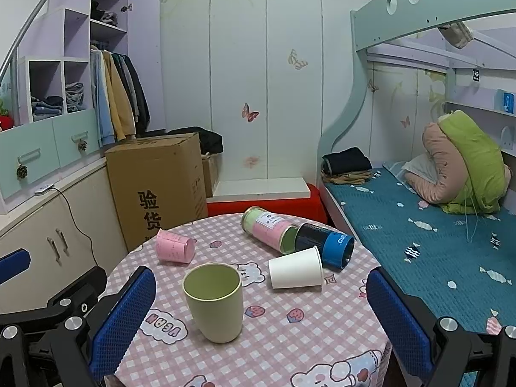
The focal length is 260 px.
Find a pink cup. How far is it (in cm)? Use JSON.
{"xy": [175, 245], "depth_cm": 50.7}
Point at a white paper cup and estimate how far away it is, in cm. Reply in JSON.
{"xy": [296, 269], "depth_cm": 42.6}
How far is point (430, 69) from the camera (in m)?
1.60
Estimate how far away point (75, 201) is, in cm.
94.5
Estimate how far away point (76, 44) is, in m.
1.02
